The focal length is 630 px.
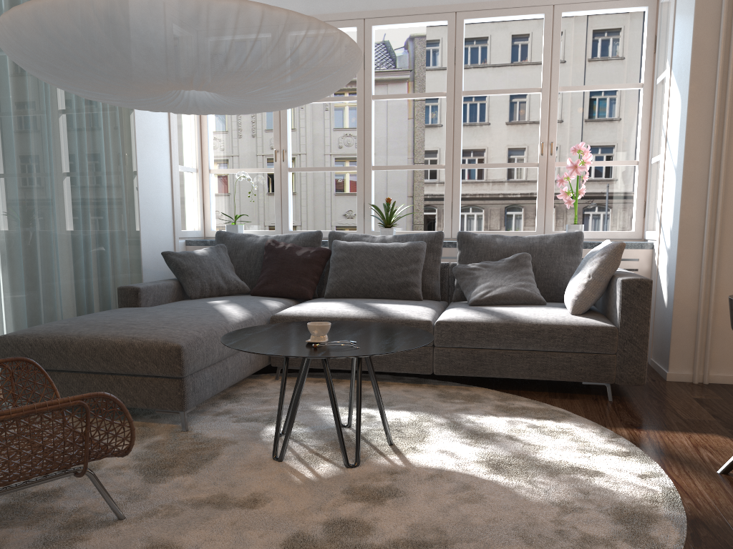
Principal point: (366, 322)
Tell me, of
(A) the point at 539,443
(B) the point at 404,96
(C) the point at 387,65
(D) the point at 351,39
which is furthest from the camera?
(C) the point at 387,65

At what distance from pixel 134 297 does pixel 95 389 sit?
1056 millimetres

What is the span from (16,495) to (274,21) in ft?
5.98

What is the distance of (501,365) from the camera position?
11.2 feet

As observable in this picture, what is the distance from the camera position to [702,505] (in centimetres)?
208

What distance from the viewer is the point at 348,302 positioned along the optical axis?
395 cm

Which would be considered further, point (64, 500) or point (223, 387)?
point (223, 387)

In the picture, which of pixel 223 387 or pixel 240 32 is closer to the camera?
pixel 240 32

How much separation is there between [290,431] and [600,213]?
5585 cm

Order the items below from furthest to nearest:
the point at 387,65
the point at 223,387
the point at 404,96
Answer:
the point at 387,65 > the point at 404,96 > the point at 223,387

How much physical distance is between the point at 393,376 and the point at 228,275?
1386mm

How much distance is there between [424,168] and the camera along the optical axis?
16.0 ft

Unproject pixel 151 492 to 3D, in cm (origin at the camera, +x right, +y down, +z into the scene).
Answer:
(-73, 58, 215)

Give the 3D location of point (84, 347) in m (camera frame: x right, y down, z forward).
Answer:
(-1.26, 0.11, 2.83)

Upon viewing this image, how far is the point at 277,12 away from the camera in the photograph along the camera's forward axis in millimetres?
2142

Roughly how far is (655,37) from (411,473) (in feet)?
12.3

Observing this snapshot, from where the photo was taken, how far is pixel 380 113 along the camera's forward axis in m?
59.3

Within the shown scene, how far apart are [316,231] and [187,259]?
3.00 ft

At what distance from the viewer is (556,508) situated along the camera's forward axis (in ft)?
6.66

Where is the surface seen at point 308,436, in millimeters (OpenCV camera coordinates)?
(-252, 494, 2729)

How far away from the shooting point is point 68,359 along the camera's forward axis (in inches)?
112

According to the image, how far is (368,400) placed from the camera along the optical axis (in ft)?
10.8

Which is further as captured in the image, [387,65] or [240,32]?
[387,65]
